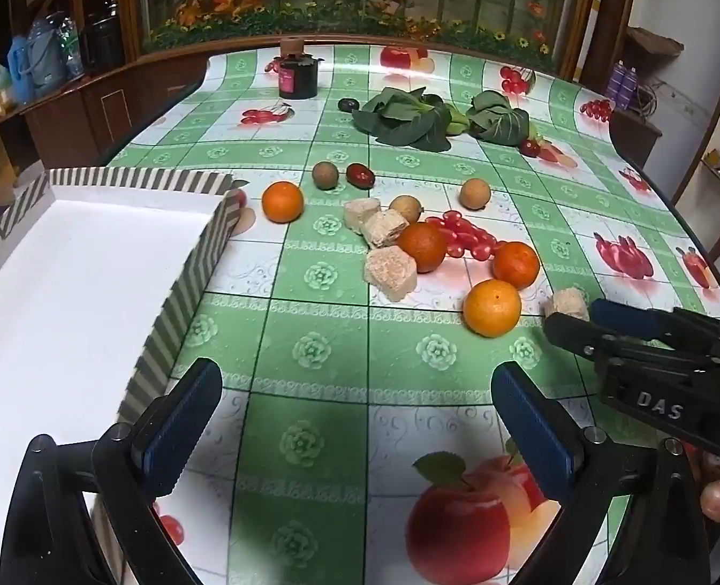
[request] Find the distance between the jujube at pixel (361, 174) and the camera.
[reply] The jujube at pixel (361, 174) sits about 260 mm away.
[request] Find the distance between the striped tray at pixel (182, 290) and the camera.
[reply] The striped tray at pixel (182, 290) sits about 157 mm away.
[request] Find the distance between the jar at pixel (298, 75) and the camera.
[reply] The jar at pixel (298, 75) sits about 376 mm away.
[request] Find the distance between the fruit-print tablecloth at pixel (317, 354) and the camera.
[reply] The fruit-print tablecloth at pixel (317, 354) sits about 173 mm away.
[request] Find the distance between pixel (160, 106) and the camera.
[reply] Pixel (160, 106) sits about 380 mm away.
